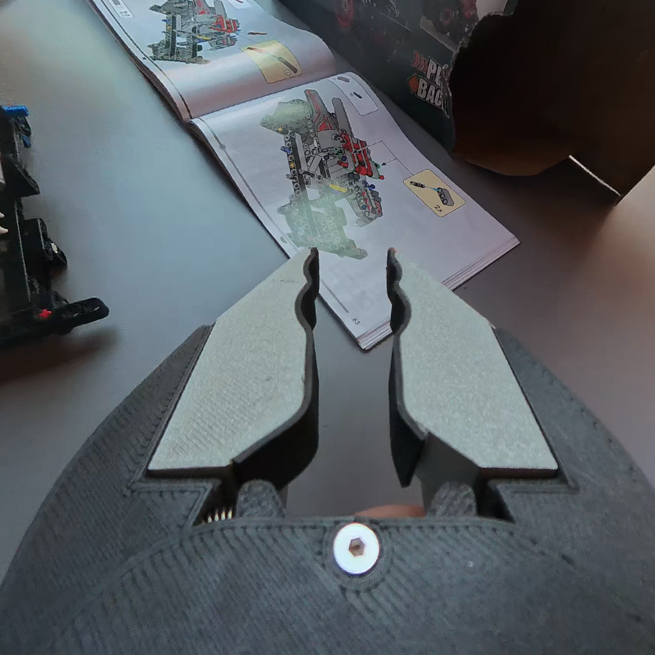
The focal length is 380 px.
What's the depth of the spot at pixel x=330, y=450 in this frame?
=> Approximately 16.7 centimetres
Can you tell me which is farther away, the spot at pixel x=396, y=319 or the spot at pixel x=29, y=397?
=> The spot at pixel x=29, y=397
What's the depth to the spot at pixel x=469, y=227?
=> Approximately 22.6 centimetres
